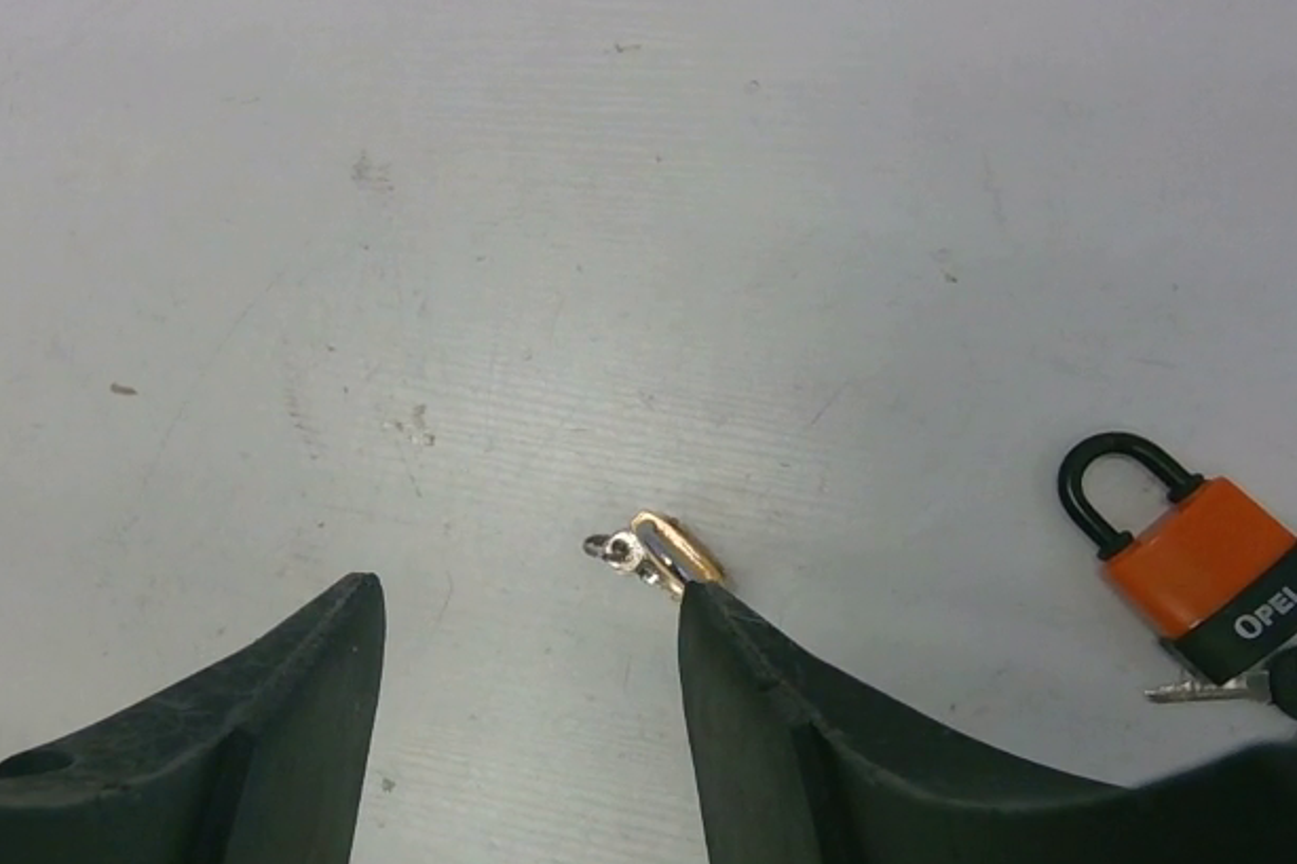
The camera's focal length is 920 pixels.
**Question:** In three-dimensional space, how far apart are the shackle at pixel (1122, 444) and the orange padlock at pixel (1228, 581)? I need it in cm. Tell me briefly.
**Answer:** Roughly 4.7 centimetres.

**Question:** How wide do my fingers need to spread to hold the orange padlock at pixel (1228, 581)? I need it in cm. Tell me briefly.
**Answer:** About 4.2 centimetres, judging by the image.

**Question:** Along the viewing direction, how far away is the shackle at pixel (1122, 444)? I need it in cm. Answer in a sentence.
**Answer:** Its depth is about 27.0 centimetres.

